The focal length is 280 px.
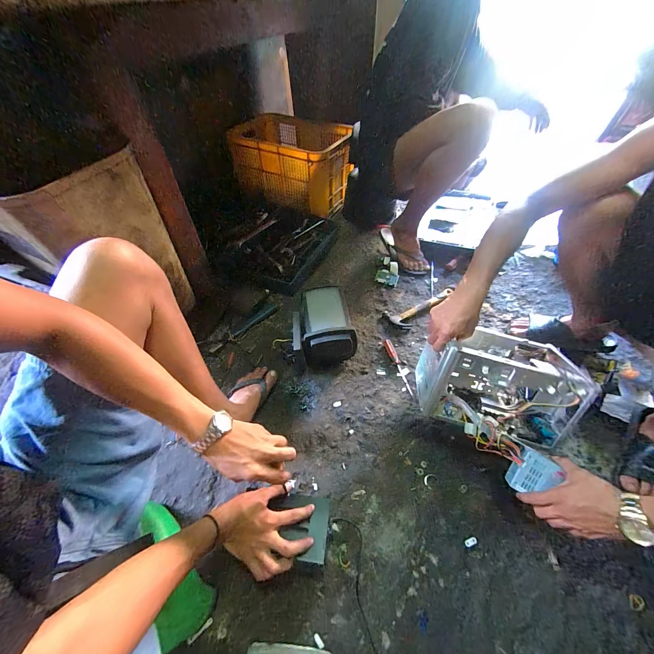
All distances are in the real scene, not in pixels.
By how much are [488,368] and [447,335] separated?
11.5 cm

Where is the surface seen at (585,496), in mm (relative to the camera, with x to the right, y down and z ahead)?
(421, 275, 455)

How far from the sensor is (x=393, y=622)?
50.8 centimetres

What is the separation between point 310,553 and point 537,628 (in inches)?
16.74

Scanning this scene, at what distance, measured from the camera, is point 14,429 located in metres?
0.376

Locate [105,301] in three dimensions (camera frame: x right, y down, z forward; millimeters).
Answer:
(-365, -42, 460)

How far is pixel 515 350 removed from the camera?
700 millimetres

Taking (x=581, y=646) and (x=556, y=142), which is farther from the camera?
(x=556, y=142)

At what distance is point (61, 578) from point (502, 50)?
1697mm

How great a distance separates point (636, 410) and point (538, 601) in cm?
52.6

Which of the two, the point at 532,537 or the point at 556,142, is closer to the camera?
the point at 532,537

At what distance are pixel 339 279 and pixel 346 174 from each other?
0.519m

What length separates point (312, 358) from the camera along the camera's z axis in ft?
2.774

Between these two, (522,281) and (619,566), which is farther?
(522,281)

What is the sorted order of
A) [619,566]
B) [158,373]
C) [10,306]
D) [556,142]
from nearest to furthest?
1. [10,306]
2. [158,373]
3. [619,566]
4. [556,142]

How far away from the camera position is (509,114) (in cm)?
116.6

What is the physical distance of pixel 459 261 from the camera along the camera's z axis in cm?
107.4

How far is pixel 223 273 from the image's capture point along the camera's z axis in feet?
3.361

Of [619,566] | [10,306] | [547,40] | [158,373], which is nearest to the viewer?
[10,306]

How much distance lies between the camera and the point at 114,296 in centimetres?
46.2

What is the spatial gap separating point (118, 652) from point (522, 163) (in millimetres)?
1893

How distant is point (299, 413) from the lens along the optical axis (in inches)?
29.80

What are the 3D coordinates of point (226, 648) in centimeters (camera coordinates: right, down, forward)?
(-17.6, 56.5, 49.2)
